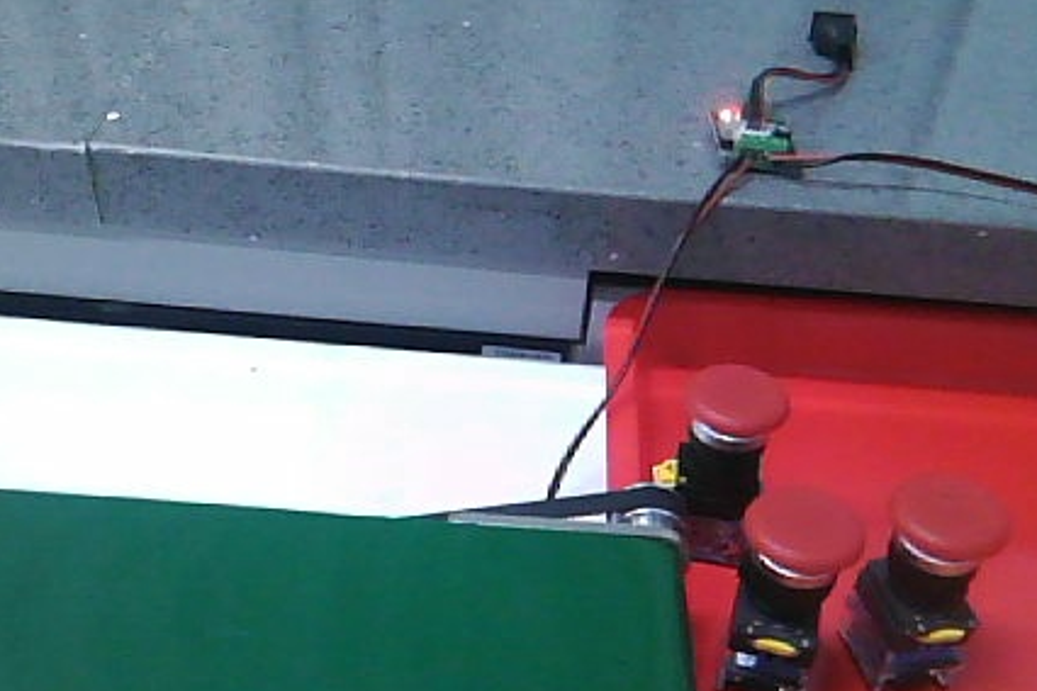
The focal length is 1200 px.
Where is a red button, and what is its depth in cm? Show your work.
Position in the image: (799, 531)
Edges: (757, 502), (855, 560)
Size in pixels = √((855 - 757)² + (560 - 502)²) = 114 px
True size ≈ 3.5 cm
Distance from the camera = focal length · true size / size in pixels = 1200 · 3.5 / 114 = 36.8 cm
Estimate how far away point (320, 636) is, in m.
0.35
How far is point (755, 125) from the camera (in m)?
0.53
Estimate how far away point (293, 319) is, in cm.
58.2
